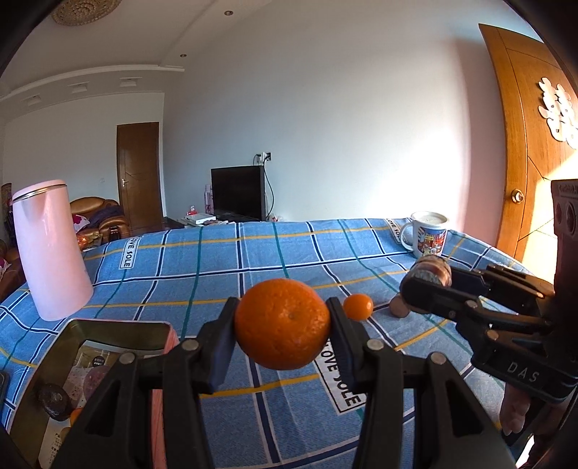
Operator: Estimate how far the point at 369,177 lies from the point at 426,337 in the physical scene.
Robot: About 117.1 cm.
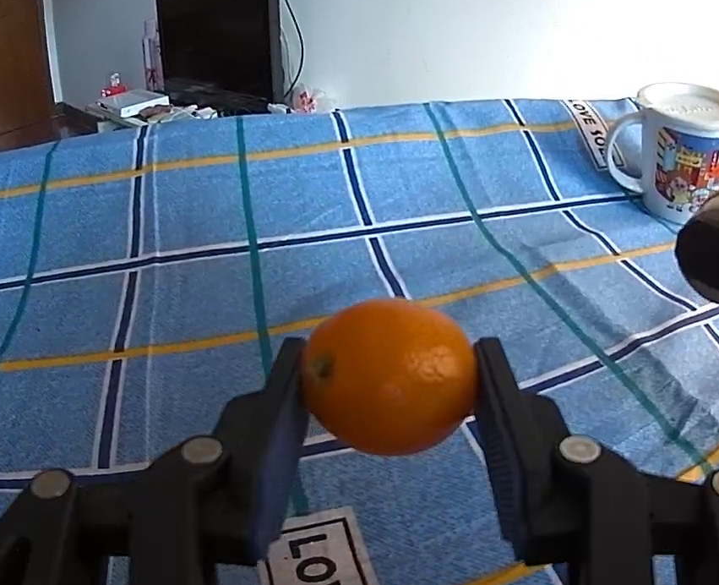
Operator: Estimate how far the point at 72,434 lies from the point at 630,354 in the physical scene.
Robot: About 26.9 cm.
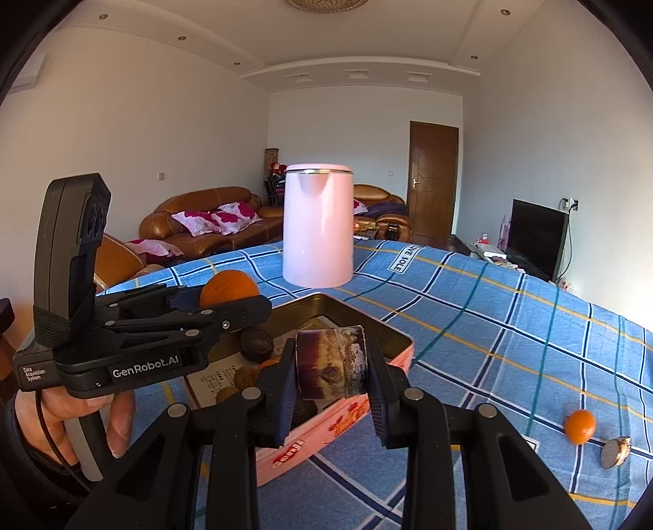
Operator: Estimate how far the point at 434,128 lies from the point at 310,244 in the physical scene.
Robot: About 439.3 cm.
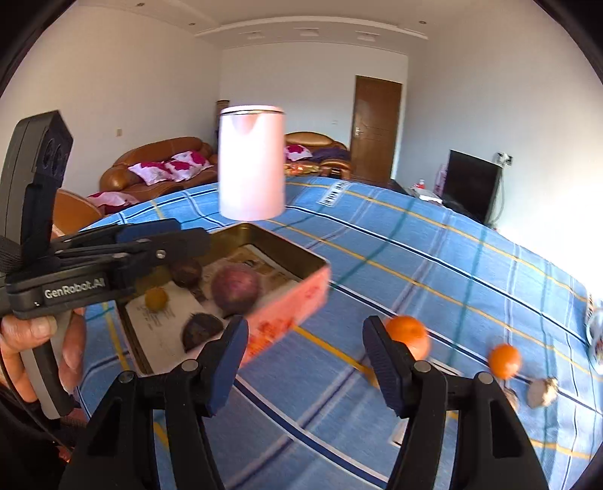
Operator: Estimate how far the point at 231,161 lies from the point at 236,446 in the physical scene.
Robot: About 41.0 cm.
